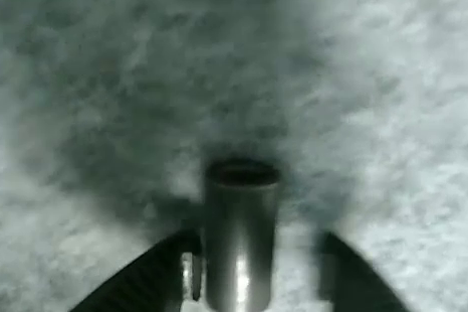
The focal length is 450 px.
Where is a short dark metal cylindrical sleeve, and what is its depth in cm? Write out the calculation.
Location: (240, 236)
Opposite edges: (201, 235), (275, 241)
Size in pixels = √((275 − 201)² + (241 − 235)²) = 74 px
Real size ≈ 1.8 cm
Distance = focal length × real size / size in pixels = 450 × 1.8 / 74 = 10.9 cm
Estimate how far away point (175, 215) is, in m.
0.114
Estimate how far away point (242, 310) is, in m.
0.110
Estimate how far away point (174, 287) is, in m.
0.102
